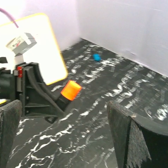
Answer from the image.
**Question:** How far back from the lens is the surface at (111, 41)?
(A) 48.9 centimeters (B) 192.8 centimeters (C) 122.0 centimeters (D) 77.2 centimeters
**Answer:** D

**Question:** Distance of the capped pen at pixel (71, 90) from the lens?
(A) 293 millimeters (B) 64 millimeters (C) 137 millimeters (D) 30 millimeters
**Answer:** A

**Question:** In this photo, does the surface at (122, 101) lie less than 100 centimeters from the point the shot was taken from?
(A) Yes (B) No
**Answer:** A

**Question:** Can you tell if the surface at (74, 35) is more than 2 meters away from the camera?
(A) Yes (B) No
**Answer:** B

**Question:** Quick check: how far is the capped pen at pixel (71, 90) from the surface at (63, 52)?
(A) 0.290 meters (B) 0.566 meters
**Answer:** B

